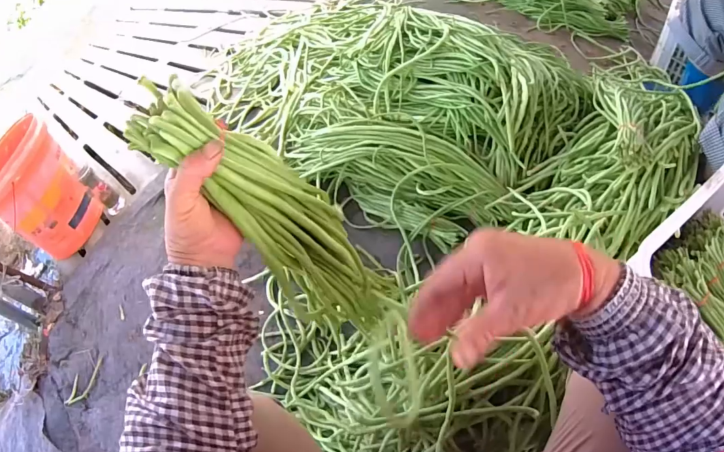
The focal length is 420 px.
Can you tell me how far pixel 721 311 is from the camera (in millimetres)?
474

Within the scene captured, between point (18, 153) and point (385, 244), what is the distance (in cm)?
95.4

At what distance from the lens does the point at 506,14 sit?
3.900 feet

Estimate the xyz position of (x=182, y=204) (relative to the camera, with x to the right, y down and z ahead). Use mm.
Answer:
(-130, -18, 283)

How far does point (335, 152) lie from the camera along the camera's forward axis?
0.810 m

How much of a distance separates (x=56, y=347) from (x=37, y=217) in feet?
1.164

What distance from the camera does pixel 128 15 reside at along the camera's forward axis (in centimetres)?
224.2

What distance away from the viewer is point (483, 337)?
23.2 centimetres

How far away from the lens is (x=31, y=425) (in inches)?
31.00

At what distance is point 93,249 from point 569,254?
1202 millimetres

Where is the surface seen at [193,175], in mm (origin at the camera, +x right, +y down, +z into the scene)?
(-120, -38, 282)

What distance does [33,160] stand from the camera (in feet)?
2.706

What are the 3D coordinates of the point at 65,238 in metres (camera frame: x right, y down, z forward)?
(-0.859, 0.012, 0.989)

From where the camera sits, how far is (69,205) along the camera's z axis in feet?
3.228

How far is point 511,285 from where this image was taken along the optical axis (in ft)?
0.772
